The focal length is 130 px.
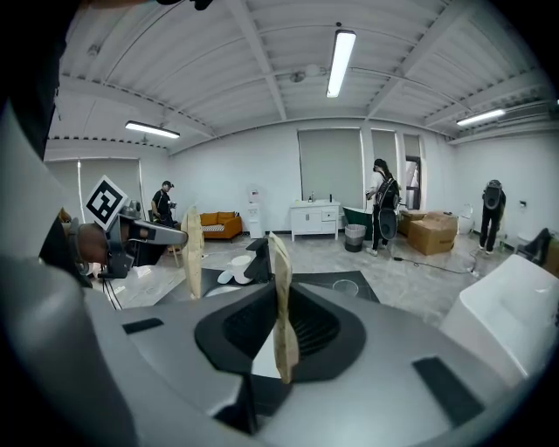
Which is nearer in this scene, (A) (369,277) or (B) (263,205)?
(A) (369,277)

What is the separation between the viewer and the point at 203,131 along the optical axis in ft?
8.417

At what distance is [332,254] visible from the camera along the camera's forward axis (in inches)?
83.76

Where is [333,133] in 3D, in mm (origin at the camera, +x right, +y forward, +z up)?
(1206, 2739, 2126)

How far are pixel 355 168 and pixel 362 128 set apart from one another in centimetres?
101.4

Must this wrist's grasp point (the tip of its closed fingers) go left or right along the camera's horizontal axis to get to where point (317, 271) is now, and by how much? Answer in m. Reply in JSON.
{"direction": "right", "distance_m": 0.484}

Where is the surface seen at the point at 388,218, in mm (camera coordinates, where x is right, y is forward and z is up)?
(1651, 1754, 28)

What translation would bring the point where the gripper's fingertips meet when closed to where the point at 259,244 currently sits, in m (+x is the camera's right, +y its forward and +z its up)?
(-0.074, 0.336, -0.031)

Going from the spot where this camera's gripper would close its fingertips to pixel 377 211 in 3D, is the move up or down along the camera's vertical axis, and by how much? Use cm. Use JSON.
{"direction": "up", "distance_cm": 19.4}

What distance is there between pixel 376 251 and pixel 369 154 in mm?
2294

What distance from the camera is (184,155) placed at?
3288 mm

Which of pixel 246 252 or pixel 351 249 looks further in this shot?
pixel 246 252

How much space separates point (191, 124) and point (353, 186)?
4041mm

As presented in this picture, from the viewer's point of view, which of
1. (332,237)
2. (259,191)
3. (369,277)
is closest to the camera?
(369,277)

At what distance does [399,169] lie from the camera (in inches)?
101.94

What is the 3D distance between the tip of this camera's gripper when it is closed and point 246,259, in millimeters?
453

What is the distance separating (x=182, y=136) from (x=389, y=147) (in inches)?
217.22

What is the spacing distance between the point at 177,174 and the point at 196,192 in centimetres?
102.6

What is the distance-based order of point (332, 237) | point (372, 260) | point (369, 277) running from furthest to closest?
point (332, 237), point (372, 260), point (369, 277)

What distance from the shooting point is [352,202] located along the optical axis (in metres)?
3.052

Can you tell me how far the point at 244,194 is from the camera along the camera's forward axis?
330.6 centimetres

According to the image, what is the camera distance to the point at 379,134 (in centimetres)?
249.6

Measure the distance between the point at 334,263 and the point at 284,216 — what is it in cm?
177.1

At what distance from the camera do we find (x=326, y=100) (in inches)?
81.40

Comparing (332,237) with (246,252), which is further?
(332,237)

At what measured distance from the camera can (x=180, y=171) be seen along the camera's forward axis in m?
3.415

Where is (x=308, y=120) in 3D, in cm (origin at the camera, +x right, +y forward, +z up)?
(60.9, 269.6, 243.3)
